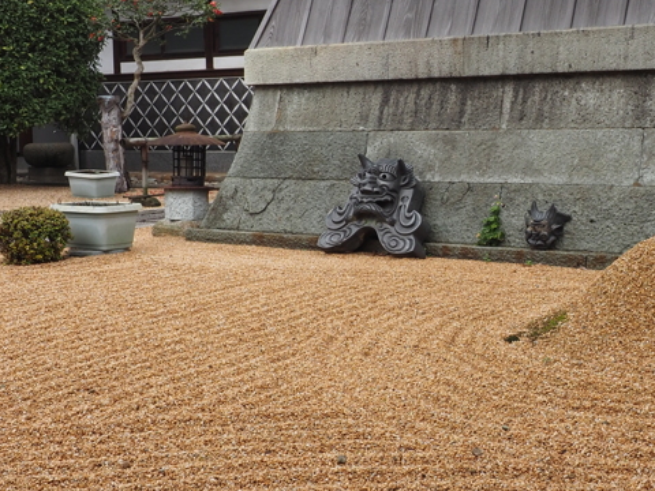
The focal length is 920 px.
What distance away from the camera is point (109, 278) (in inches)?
265

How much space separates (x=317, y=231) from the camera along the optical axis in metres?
8.16

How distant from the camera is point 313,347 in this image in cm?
468

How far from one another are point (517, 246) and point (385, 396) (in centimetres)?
354

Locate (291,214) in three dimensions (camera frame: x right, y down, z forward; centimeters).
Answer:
(-31, -28, 837)

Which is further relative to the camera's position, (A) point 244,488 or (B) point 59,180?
(B) point 59,180

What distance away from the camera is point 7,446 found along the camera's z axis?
3580mm

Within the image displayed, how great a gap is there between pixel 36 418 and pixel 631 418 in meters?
2.35

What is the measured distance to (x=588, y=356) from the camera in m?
4.14

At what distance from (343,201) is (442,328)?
10.8 ft

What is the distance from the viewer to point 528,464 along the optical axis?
307 cm

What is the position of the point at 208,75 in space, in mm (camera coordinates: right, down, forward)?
(-1893, -2743, 15074)

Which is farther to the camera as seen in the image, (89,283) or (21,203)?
(21,203)

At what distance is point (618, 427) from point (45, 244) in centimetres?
531

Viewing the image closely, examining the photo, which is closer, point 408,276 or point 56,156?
point 408,276

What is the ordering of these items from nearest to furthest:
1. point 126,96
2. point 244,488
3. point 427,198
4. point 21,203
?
point 244,488, point 427,198, point 21,203, point 126,96

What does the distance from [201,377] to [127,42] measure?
12.9 meters

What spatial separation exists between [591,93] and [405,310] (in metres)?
2.84

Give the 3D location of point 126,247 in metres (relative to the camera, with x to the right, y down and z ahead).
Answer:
(-1.70, 0.01, 8.15)

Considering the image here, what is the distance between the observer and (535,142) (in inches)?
285

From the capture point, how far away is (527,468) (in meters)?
3.05

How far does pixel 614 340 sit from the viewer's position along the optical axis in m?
4.19

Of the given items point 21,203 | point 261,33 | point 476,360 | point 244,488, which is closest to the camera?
point 244,488
